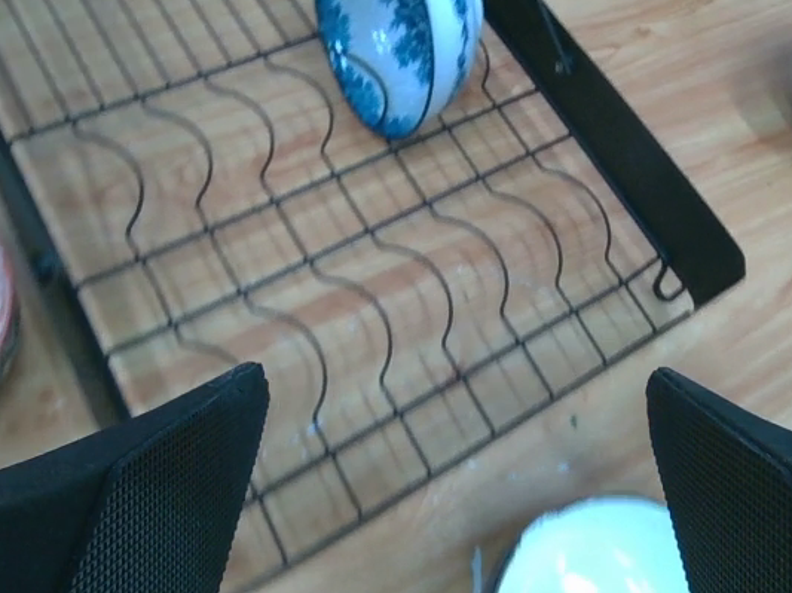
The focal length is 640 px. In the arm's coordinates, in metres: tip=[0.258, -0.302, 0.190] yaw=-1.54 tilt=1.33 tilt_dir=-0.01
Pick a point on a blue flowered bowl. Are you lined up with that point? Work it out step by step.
Blue flowered bowl: pixel (400, 14)
Where the gripper would land if lowered straight down: (396, 497)
Gap right in the image ~ -0.018 m
Gap up in the image ~ 0.262 m
Image right, in the arm's axes = (cos(yaw), sin(yaw)) = (cos(-1.54), sin(-1.54)) = (0.031, -1.000)
Image up, in the arm's axes = (-sin(yaw), cos(yaw)) = (1.000, 0.031)
Move = gap right * image right + gap up * image up = -0.018 * (0.031, -1.000) + 0.262 * (1.000, 0.031) = (0.261, 0.026) m
New position = tip + move = (0.258, -0.302) + (0.261, 0.026) = (0.519, -0.276) m
Distance to move = sqrt(0.261**2 + 0.026**2) = 0.262 m
Lined up (within 0.02 m)? 0.262 >= 0.02, so no
